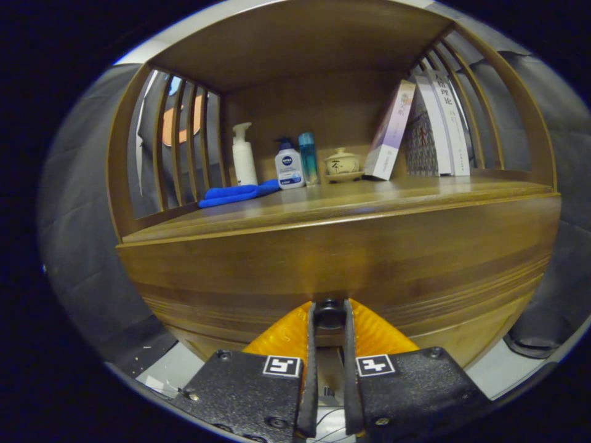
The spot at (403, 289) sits 12 centimetres from the camera.
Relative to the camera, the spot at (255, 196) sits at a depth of 36 centimetres.
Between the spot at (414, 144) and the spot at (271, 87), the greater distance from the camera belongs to the spot at (271, 87).
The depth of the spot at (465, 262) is 11 centimetres.
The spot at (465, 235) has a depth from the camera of 10 centimetres.
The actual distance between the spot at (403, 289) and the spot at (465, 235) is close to 7 centimetres.
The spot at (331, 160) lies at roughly 38 centimetres from the camera.
